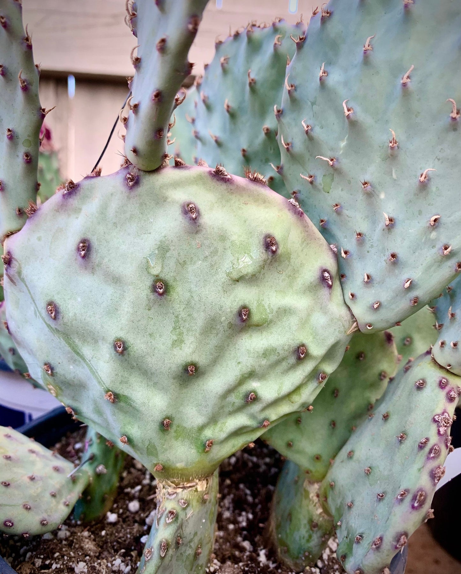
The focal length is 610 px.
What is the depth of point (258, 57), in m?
0.325
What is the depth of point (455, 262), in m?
0.248
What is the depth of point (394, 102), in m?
0.244
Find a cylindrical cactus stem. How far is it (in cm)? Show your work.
Pixel: (298, 519)
Endpoints: (292, 462), (303, 569)
Apparent size = sqrt((303 - 292)**2 + (569 - 462)**2) = 108 px
Physical size ~ 5.5 cm
Distance from the camera = focal length * physical size / apparent size = 610 * 5.5 / 108 = 31.1 cm
